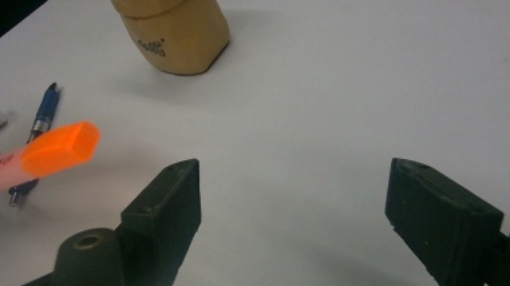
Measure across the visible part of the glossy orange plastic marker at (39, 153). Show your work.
Real span ≈ 2.0 cm
Endpoints: (35, 141), (46, 175)
Span in pixels = √((46 − 35)² + (175 − 141)²) = 36 px
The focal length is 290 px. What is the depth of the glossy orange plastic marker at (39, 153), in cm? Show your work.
Distance = focal length × real span / span in pixels = 290 × 2.0 / 36 = 16.1 cm
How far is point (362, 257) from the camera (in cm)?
13.6
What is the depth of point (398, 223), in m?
0.095
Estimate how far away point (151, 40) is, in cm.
22.6
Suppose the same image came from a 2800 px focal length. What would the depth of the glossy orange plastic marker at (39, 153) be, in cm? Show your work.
Distance = focal length × real span / span in pixels = 2800 × 2.0 / 36 = 155.6 cm
